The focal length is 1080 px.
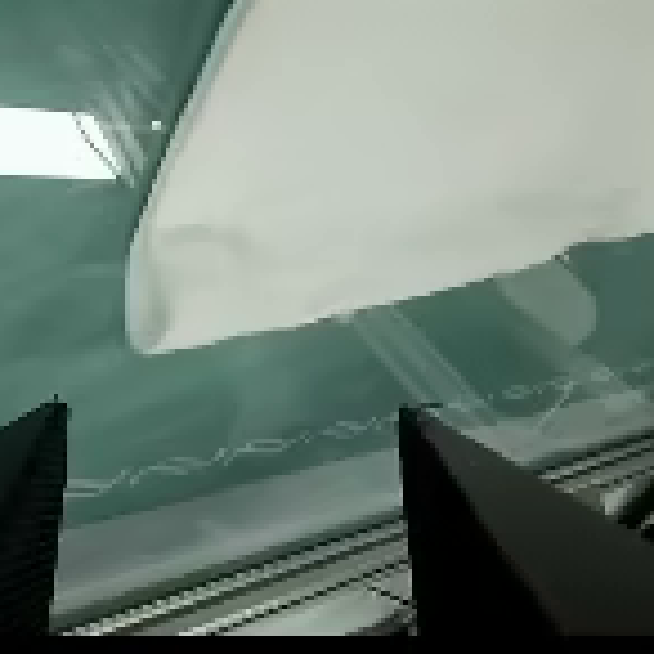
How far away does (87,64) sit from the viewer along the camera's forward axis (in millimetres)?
188

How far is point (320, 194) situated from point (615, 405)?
0.316m

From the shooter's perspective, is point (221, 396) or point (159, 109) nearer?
point (159, 109)

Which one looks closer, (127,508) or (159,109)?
(159,109)

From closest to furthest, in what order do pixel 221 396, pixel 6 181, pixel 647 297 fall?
pixel 6 181 < pixel 221 396 < pixel 647 297

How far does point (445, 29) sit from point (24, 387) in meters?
0.124

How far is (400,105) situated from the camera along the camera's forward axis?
250 mm

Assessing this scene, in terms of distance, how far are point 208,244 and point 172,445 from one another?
0.077m

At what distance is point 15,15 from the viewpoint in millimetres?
170

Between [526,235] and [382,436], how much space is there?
0.093 m

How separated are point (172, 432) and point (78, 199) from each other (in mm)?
100

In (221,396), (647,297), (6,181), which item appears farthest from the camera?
(647,297)

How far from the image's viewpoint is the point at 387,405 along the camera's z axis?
368mm

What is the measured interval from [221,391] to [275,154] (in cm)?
8.2

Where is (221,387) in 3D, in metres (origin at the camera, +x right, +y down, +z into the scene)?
(-0.029, 0.016, 0.292)

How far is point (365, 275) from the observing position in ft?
0.967

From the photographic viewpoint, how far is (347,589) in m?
0.472

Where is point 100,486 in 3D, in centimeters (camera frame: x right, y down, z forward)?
(-6.1, 4.3, 29.1)

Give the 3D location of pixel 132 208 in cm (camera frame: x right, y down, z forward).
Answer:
(-4.0, -2.5, 22.0)

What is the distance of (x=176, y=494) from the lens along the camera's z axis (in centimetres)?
32.3

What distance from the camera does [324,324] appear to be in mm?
303

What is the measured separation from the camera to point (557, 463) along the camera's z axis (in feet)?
1.783
